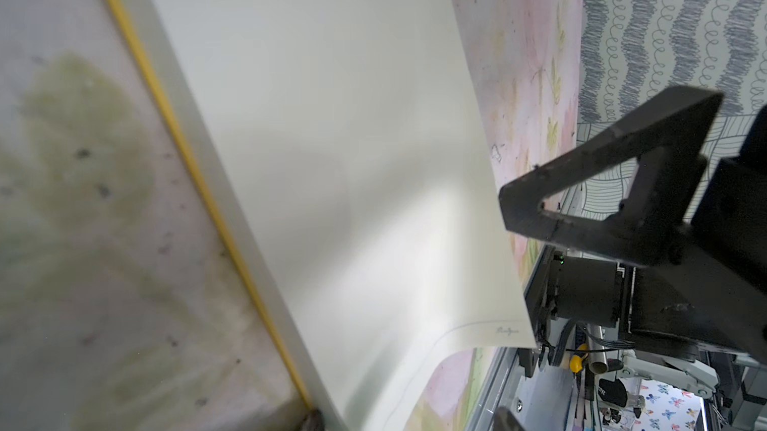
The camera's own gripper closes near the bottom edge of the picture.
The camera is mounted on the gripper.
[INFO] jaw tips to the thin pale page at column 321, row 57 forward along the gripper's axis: 0.020 m
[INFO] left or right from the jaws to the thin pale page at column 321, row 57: Left
